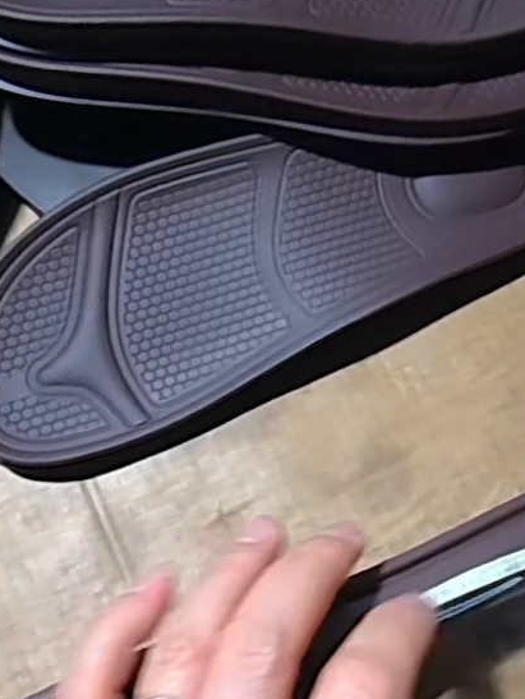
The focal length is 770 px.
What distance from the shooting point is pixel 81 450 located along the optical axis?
307 millimetres

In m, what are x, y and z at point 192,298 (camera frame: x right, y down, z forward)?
(-0.028, -0.021, 0.319)

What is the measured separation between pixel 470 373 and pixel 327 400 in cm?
6.1

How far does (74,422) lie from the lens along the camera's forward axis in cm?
31.0

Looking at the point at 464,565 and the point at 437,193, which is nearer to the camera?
the point at 464,565

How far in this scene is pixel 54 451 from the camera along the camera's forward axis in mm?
305

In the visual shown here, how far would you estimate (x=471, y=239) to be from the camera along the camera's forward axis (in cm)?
32.2

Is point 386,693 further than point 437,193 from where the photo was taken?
No

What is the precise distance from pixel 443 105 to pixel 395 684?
230 millimetres

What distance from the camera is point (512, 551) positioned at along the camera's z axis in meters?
0.217

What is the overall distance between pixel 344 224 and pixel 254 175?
4.1 cm

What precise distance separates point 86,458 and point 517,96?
228 mm

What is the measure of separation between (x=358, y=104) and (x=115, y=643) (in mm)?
221

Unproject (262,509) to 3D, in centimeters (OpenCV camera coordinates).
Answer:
(0.0, 6.4, 30.5)

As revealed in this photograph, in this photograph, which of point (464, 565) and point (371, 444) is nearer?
point (464, 565)

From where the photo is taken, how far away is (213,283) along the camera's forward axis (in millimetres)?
320

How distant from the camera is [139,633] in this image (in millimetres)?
190

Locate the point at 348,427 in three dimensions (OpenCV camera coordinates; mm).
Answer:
(35, 32, 316)

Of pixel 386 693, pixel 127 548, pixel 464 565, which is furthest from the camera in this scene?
pixel 127 548

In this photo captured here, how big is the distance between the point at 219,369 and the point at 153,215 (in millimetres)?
68

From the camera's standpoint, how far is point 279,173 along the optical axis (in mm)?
321

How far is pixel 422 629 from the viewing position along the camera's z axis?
0.181 m

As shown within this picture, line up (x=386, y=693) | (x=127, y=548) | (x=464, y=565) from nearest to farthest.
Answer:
1. (x=386, y=693)
2. (x=464, y=565)
3. (x=127, y=548)
